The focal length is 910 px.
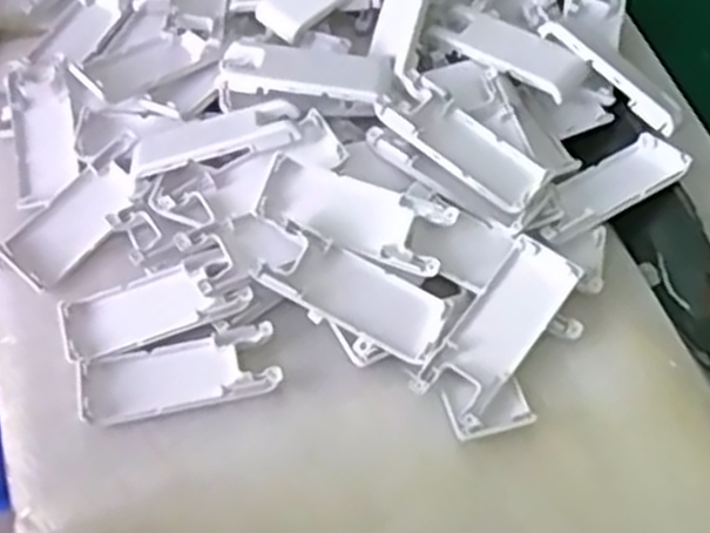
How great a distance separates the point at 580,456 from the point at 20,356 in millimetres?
298

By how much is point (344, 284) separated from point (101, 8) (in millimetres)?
298

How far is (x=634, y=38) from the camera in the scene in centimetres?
61.4

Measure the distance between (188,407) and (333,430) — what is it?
0.08m

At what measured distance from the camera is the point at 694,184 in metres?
0.55

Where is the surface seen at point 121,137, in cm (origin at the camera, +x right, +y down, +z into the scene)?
(-13.9, -7.7, 53.4)

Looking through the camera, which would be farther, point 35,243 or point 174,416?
point 35,243

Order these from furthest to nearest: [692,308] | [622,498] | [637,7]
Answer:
[637,7] > [692,308] > [622,498]

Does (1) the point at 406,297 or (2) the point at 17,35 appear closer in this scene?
(1) the point at 406,297

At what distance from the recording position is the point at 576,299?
49.2 cm

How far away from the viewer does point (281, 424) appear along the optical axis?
0.47m

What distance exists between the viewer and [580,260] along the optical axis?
50.9 cm

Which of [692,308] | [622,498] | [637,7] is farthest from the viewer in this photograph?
[637,7]

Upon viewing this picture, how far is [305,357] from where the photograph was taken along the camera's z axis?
0.48 metres

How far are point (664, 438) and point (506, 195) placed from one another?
0.497ft

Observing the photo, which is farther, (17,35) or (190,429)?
(17,35)

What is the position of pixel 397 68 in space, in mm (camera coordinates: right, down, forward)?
(26, -122, 561)

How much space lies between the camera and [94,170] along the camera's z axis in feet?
1.74

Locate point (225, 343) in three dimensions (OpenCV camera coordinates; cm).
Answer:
(-7.0, 4.1, 48.6)

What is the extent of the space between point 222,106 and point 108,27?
0.467ft

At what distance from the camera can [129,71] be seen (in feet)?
1.87

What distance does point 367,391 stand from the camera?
1.544 ft

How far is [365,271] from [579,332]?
0.383 feet
